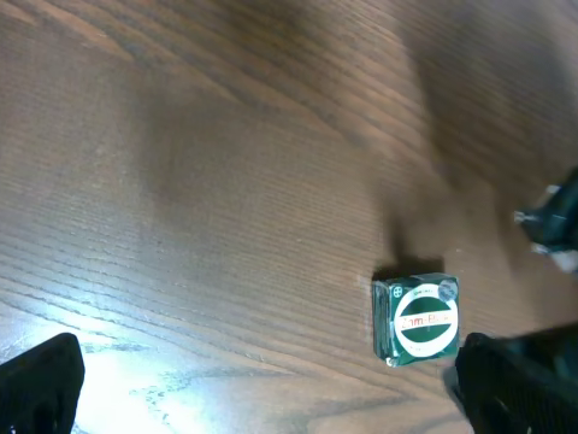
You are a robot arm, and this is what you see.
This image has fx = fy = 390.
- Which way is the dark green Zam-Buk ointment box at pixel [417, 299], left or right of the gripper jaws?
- Right
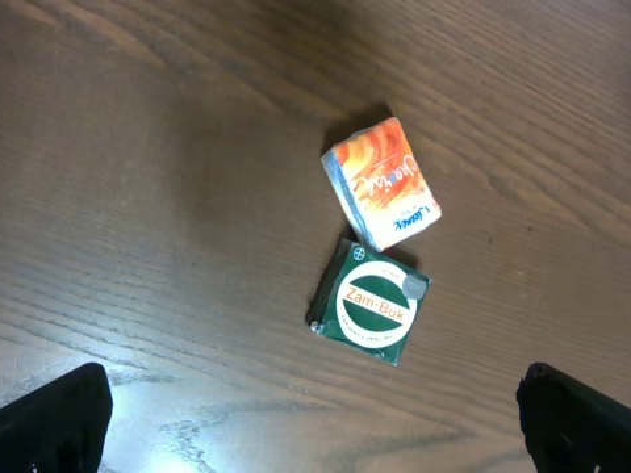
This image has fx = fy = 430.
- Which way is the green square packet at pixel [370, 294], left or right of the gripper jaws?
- Right
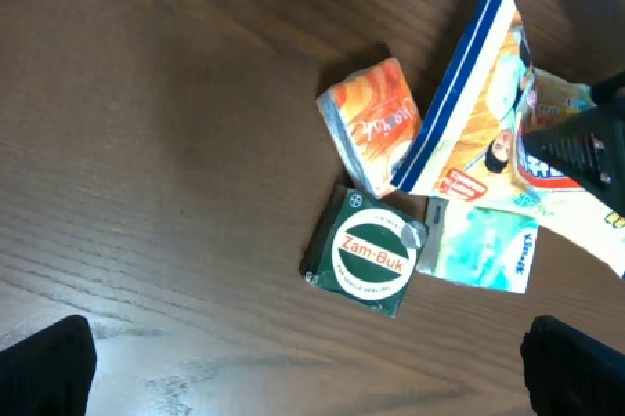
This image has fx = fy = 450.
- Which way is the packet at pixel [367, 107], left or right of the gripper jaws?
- Right
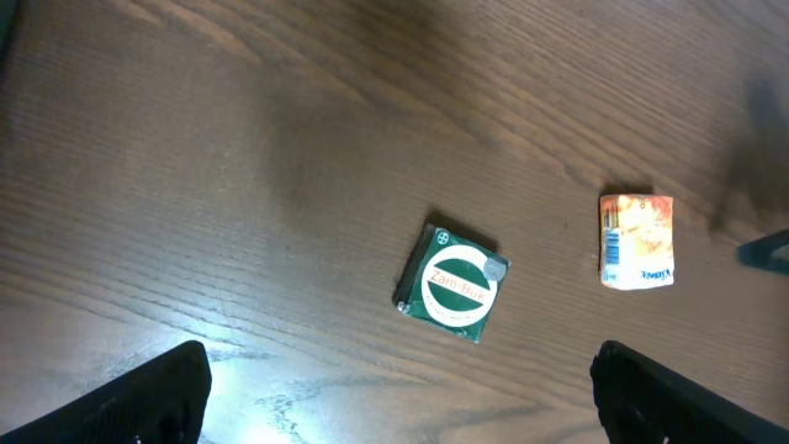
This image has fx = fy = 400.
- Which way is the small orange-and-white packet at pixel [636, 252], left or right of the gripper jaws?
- Right
